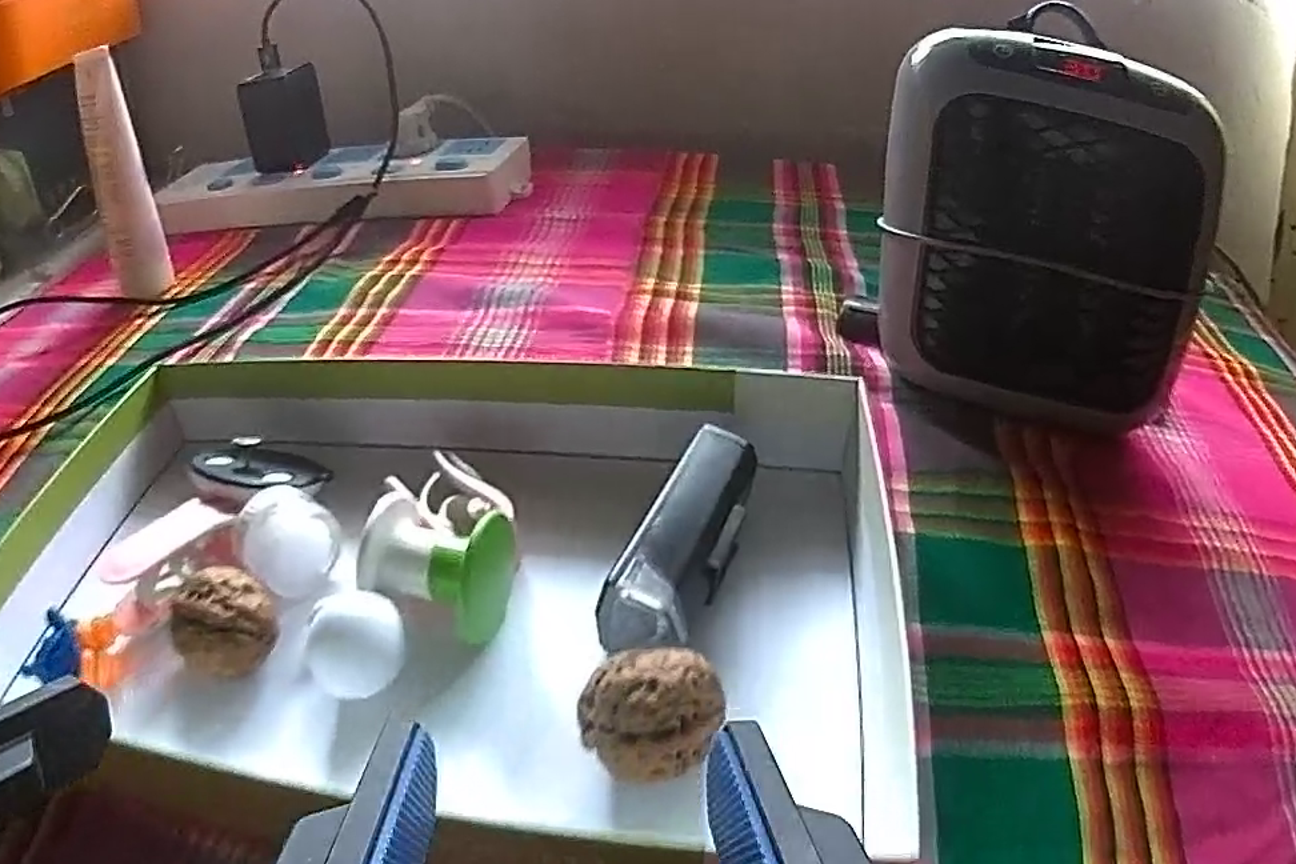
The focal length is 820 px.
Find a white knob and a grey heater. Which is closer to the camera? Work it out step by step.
White knob: pixel (354, 644), depth ~ 18.8 cm
Grey heater: pixel (1051, 231), depth ~ 21.0 cm
Depths: 18.8 < 21.0
Closer: white knob
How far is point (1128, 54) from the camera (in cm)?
40.3
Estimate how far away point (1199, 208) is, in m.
0.182
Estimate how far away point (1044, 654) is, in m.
0.190
